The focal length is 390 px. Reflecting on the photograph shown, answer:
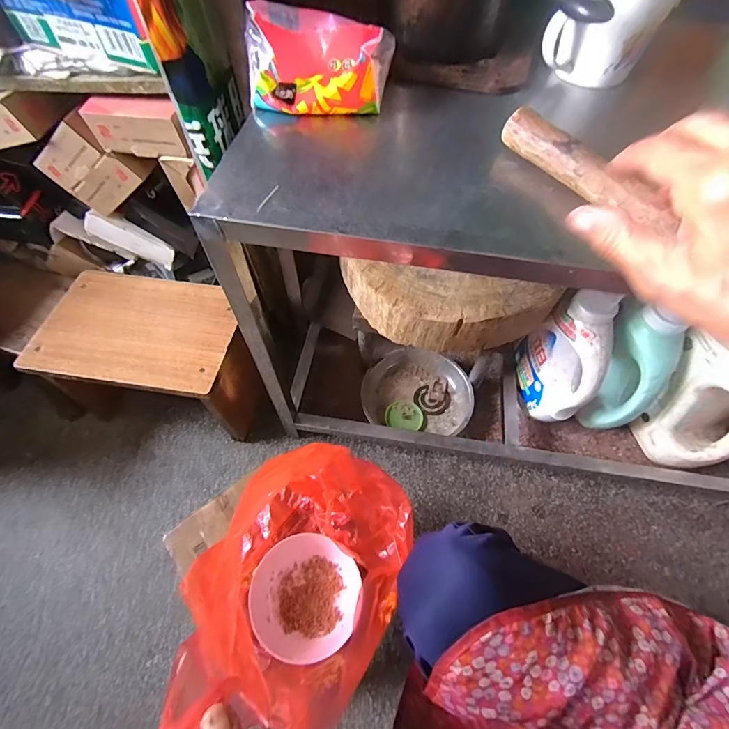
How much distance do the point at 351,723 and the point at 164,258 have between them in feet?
2.491

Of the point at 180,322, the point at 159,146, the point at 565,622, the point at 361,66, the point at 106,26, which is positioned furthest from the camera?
the point at 180,322

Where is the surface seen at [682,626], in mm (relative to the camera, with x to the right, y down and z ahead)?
(313, 257, 383)

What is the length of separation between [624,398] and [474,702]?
55.1cm

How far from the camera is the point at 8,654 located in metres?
0.588

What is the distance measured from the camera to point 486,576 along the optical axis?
0.297m

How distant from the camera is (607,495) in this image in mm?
703

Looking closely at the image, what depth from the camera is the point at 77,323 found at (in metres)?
0.616

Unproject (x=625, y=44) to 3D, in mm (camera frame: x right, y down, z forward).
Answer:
(269, -329, 402)

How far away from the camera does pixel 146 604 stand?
609 mm

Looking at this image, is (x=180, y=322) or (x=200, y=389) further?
(x=180, y=322)

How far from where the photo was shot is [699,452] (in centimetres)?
65.6

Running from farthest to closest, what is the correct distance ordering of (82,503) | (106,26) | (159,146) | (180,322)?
(82,503) → (180,322) → (159,146) → (106,26)

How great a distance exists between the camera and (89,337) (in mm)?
602

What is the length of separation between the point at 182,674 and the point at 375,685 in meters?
0.472

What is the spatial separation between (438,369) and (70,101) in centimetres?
70.9

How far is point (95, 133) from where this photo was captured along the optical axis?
0.502 meters

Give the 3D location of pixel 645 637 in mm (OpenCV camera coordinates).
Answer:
(238, 232, 331)

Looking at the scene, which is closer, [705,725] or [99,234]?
[705,725]

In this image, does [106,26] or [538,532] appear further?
[538,532]

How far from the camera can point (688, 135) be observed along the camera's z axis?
7.27 inches

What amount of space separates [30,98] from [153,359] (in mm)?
364

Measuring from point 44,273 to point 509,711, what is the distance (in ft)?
3.047
